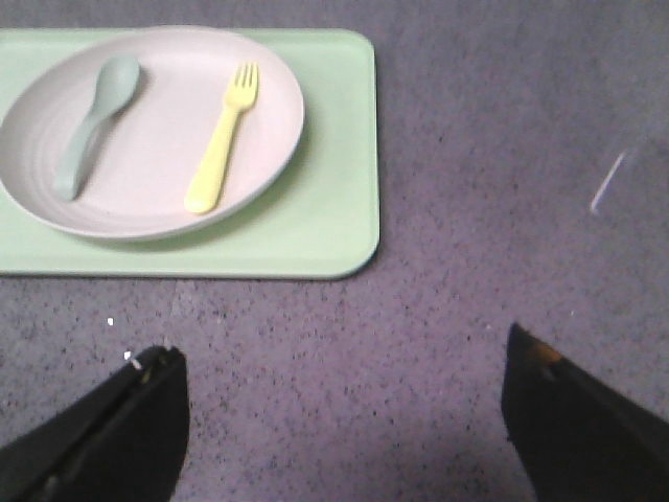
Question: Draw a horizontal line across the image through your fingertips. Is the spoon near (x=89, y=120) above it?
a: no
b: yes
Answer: b: yes

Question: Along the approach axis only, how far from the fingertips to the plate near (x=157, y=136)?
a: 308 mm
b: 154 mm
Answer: a: 308 mm

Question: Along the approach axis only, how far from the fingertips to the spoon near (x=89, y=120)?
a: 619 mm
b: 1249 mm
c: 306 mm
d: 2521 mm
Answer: c: 306 mm

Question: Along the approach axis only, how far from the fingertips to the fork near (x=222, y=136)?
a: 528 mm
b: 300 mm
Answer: b: 300 mm

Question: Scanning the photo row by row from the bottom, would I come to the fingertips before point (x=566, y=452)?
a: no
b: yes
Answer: a: no

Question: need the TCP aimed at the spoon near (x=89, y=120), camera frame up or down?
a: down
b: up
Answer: b: up

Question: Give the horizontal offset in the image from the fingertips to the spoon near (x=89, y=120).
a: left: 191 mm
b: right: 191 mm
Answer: a: left: 191 mm

